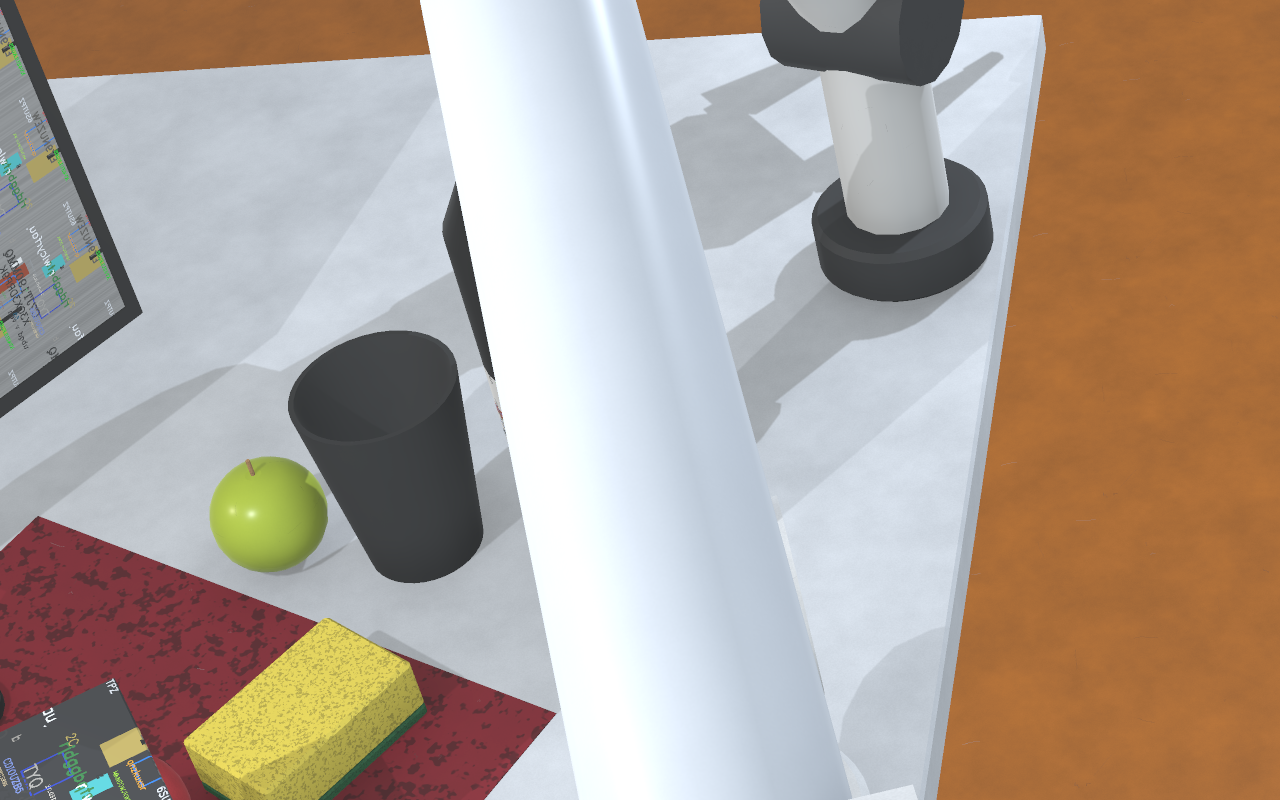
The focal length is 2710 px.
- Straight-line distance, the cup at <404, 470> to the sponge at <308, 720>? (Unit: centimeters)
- 14 cm.
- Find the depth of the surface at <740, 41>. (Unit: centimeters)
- 179 cm.
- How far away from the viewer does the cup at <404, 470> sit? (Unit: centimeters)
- 139 cm.
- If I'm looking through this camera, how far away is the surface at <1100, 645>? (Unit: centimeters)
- 234 cm.
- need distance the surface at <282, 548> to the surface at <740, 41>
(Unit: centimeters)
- 53 cm.
